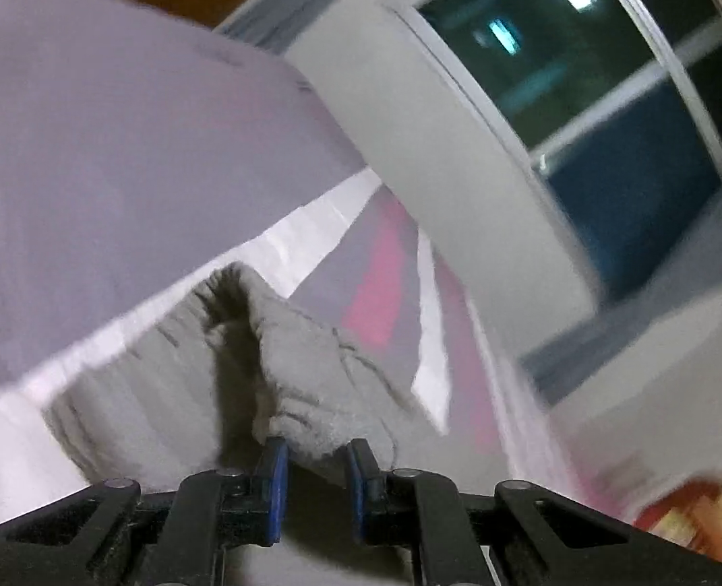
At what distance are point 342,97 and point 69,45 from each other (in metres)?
1.611

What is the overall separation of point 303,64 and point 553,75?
97.9 cm

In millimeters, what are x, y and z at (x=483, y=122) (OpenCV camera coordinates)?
(476, -654, 1818)

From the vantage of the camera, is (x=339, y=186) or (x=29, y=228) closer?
(x=29, y=228)

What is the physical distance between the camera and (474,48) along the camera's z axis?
1.751m

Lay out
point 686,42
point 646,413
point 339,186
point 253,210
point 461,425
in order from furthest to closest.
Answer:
point 646,413 > point 686,42 > point 339,186 > point 461,425 > point 253,210

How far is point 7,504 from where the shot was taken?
10.4 cm

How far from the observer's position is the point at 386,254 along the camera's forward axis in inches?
27.78

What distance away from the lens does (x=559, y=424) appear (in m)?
2.239

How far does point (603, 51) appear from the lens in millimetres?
1704

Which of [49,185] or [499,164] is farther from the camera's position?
[499,164]

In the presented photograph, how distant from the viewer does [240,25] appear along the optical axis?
1.546 metres

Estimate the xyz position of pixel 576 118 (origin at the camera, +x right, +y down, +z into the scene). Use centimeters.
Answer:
(88.4, -71.3, 182.2)

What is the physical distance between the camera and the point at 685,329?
2.018 meters

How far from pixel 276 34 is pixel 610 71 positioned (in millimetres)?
1322

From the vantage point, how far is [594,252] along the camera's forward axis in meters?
2.001

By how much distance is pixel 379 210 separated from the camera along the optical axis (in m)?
0.872

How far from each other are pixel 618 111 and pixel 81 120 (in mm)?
2082

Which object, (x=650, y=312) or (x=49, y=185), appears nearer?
(x=49, y=185)

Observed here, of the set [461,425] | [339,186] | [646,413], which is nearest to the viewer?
[461,425]

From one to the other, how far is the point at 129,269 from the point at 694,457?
6.793 feet

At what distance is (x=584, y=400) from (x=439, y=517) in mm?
2391

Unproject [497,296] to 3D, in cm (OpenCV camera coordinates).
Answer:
(57.2, 0.8, 204.8)
